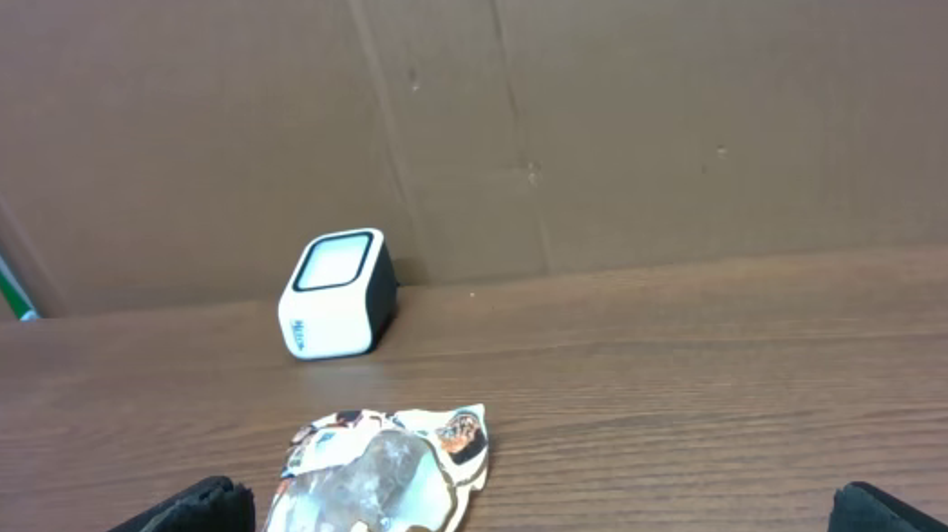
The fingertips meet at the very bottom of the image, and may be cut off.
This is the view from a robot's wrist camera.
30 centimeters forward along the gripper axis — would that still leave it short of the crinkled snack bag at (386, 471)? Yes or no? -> no
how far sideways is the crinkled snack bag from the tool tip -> left: 10.2 centimeters
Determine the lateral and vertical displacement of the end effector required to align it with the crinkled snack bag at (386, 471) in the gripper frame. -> left: 10.2 centimeters / down: 17.4 centimeters
